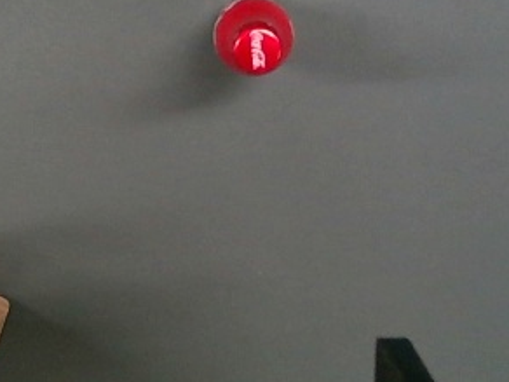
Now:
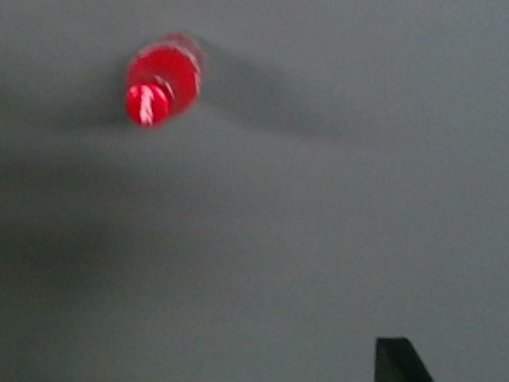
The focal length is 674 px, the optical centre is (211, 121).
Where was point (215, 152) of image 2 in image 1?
[307, 115]
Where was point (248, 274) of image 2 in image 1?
[364, 240]
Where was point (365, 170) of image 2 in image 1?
[470, 104]
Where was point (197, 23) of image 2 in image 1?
out of view
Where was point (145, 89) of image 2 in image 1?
[253, 33]
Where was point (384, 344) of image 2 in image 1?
on the gripper
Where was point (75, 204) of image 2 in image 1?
[169, 200]
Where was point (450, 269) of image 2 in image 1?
out of view
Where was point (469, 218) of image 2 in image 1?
out of view
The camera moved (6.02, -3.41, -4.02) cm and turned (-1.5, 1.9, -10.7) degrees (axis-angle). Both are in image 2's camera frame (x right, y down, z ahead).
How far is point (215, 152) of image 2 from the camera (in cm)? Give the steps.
In image 1: (307, 115)
Lens distortion: small
With the camera's turn undone = (307, 115) rotated by (1.5, -1.9, 10.7) degrees = (286, 113)
Parallax in x = 286 − 215 = 71 px
Pixels from centre = 286 − 211 = 75 px
Depth = (focal length × move right − pixels from centre × move ahead) ÷ parallax = (674 × 6.02 − 75 × (-4.02)) ÷ 71 = (4057.48 − (-301.5)) ÷ 71 = 4358.98 ÷ 71 = 61.4 cm
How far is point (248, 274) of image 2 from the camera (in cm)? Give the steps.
In image 1: (364, 240)
Lens distortion: small
With the camera's turn undone = (364, 240) rotated by (1.5, -1.9, 10.7) degrees = (317, 245)
Parallax in x = 317 − 248 = 69 px
Pixels from centre = 317 − 211 = 106 px
Depth = (focal length × move right − pixels from centre × move ahead) ÷ parallax = (674 × 6.02 − 106 × (-4.02)) ÷ 69 = (4057.48 − (-426.12)) ÷ 69 = 4483.6 ÷ 69 = 65.0 cm
